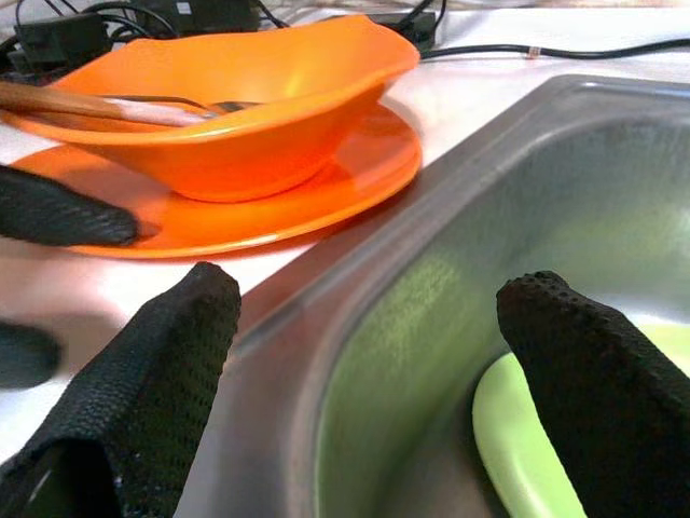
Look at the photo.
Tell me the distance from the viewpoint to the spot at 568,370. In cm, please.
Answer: About 7.6 cm from the camera.
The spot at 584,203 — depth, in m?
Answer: The spot at 584,203 sits about 0.281 m away.
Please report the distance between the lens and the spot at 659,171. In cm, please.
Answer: About 27.4 cm.
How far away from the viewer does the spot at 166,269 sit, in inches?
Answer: Looks like 7.0 in.
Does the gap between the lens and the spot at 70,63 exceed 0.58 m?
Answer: Nope.
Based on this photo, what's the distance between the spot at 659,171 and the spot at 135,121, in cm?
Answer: approx 30.6 cm
